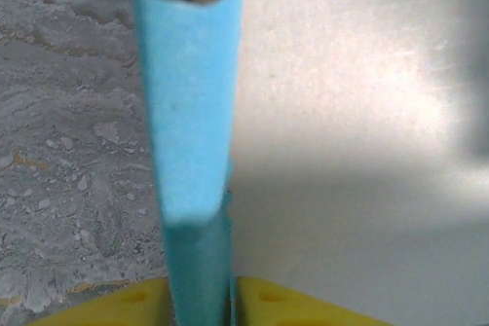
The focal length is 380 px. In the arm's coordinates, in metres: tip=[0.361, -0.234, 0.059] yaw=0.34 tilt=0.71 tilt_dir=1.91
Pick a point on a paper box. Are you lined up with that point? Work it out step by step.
Paper box: at (191, 115)
Going straight down, the gripper lands at: (201, 298)
Gap right in the picture ≈ 0.000 m
Gap up in the picture ≈ 0.029 m
Picture right, in the arm's axes = (cos(yaw), sin(yaw)) = (cos(0.34), sin(0.34)) = (0.943, 0.333)
Picture up, in the arm's axes = (-sin(yaw), cos(yaw)) = (-0.333, 0.943)
Move = gap right × picture right + gap up × picture up = 0.000 × (0.943, 0.333) + 0.029 × (-0.333, 0.943) = (-0.010, 0.027) m
New position = tip + move = (0.361, -0.234) + (-0.010, 0.027) = (0.351, -0.207) m
Length of the move = √((-0.010)² + 0.027²) = 0.029 m
Lined up (within 0.02 m)? 0.029 ≥ 0.02, so no
